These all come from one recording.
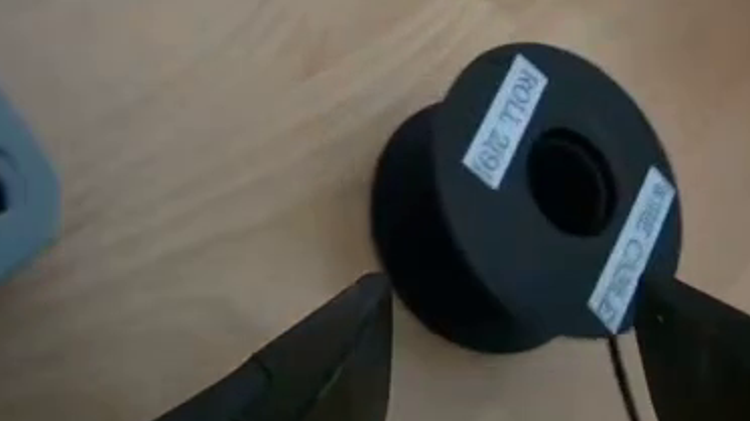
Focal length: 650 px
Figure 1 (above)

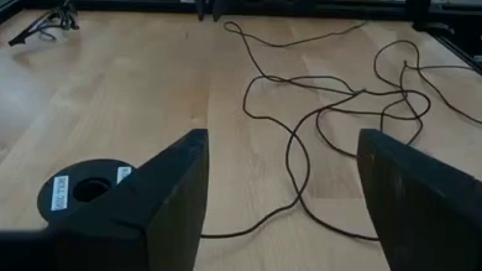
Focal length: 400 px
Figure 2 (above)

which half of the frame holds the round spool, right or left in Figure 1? right
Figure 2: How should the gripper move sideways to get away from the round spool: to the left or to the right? right
